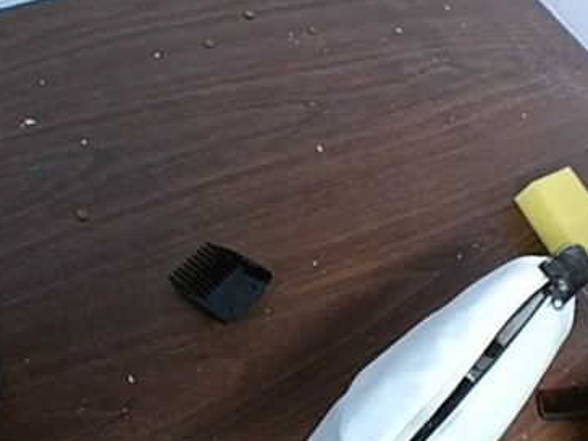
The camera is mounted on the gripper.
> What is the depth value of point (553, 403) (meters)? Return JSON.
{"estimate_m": 0.395}
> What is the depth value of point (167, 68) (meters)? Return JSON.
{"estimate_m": 0.486}
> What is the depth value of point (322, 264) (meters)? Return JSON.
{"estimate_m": 0.414}
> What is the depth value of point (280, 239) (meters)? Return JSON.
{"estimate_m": 0.417}
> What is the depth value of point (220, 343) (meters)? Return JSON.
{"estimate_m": 0.363}
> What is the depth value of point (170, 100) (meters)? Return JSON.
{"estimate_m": 0.466}
